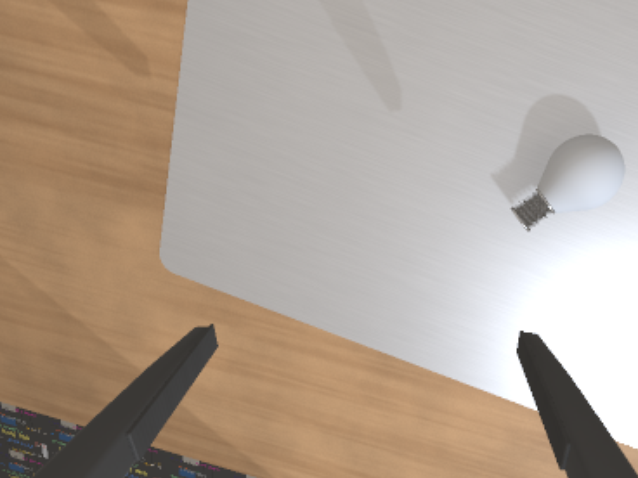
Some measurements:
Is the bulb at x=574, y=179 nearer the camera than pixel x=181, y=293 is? yep
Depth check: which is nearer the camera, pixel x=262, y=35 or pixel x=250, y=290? pixel x=262, y=35
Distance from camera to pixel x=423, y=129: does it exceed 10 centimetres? yep
